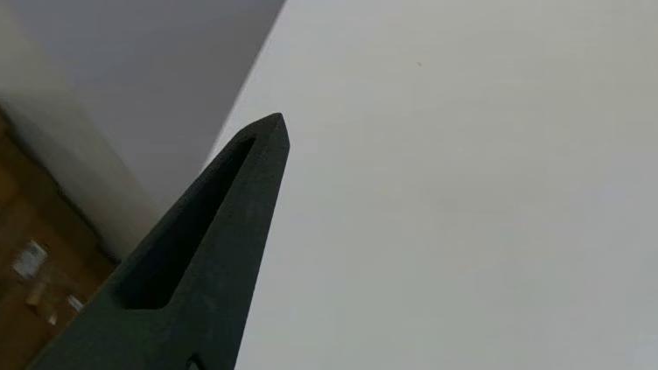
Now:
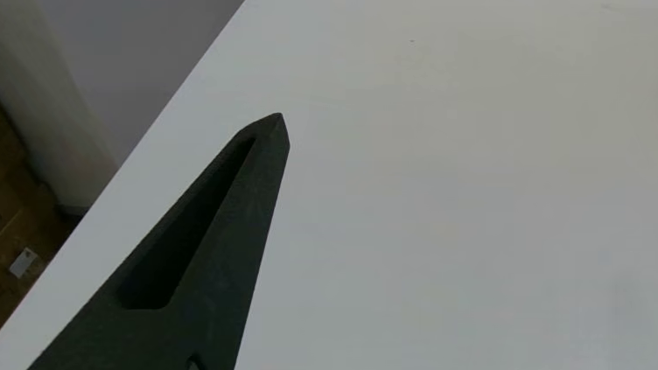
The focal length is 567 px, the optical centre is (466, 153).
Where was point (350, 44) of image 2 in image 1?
[361, 78]
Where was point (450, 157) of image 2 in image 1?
[472, 170]
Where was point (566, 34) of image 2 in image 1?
[568, 23]
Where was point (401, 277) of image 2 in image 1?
[442, 296]
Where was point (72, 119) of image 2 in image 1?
[131, 199]
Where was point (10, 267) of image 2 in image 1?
hidden
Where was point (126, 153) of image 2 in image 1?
hidden
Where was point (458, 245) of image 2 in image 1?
[493, 254]
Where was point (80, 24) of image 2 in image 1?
[120, 111]
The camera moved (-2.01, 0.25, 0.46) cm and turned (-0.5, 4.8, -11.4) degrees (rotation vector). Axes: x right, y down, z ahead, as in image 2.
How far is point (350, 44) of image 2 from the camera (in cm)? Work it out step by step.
In image 1: (361, 78)
Lens distortion: small
Without the rotation = (361, 78) rotated by (0.5, -4.8, 11.4) degrees = (329, 47)
Shift in x = 329 - 350 = -21 px
Pixels from centre = 329 - 466 = -137 px
Depth = (focal length * move right - pixels from centre * move ahead) / shift = (567 * (-2.01) - (-137) * 0.46) / (-21) = (-1139.67 - (-63.02)) / (-21) = -1076.65 / (-21) = 51.3 cm
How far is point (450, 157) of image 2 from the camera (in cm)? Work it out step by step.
In image 1: (472, 170)
Lens distortion: small
Without the rotation = (472, 170) rotated by (0.5, -4.8, 11.4) degrees = (422, 161)
Shift in x = 422 - 450 = -28 px
Pixels from centre = 422 - 466 = -44 px
Depth = (focal length * move right - pixels from centre * move ahead) / shift = (567 * (-2.01) - (-44) * 0.46) / (-28) = (-1139.67 - (-20.24)) / (-28) = -1119.43 / (-28) = 40.0 cm
